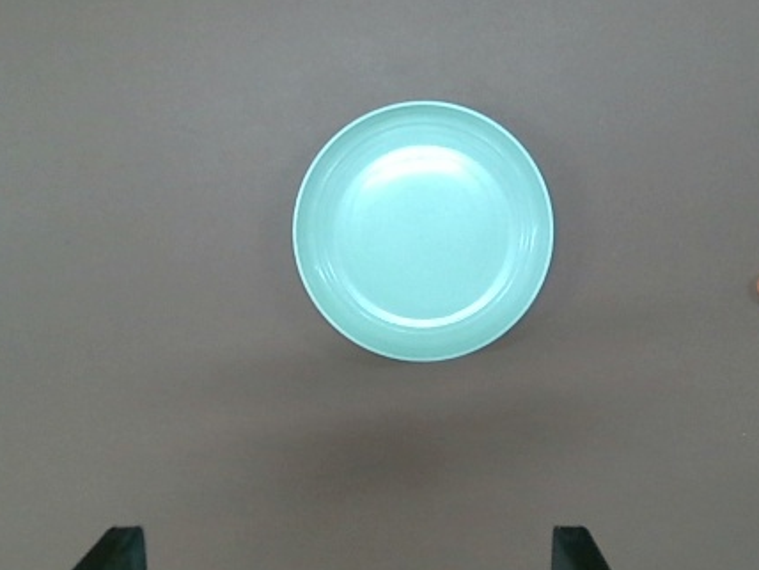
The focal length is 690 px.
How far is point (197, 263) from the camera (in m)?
0.550
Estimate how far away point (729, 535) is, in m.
0.569
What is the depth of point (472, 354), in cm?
55.5
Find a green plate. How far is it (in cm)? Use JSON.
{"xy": [421, 212], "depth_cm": 53.6}
